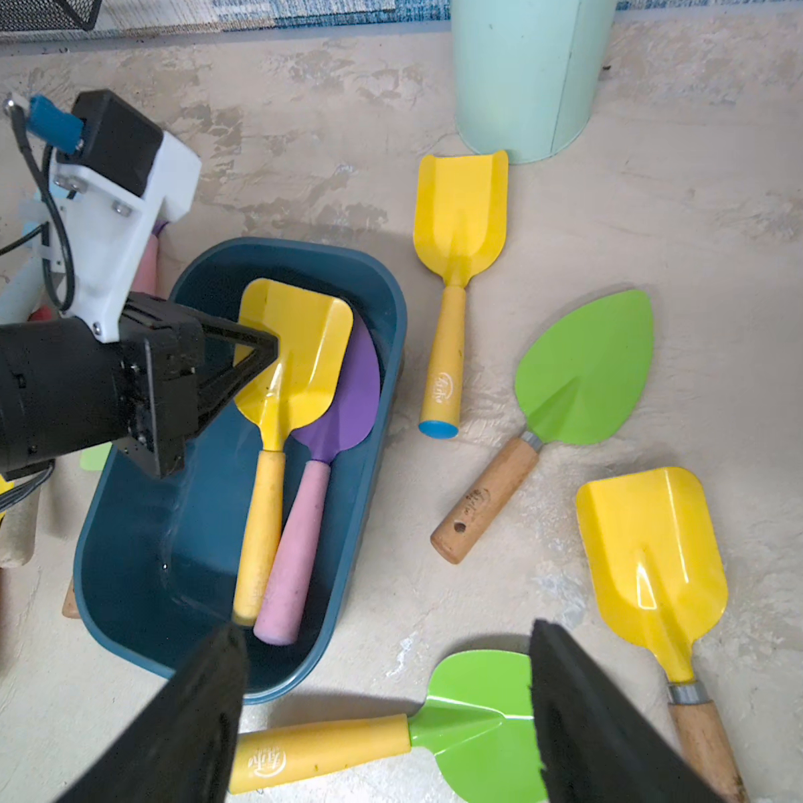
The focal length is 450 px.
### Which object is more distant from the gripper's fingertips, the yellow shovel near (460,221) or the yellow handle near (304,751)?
the yellow shovel

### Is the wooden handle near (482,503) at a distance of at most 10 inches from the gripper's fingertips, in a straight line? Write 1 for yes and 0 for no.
1

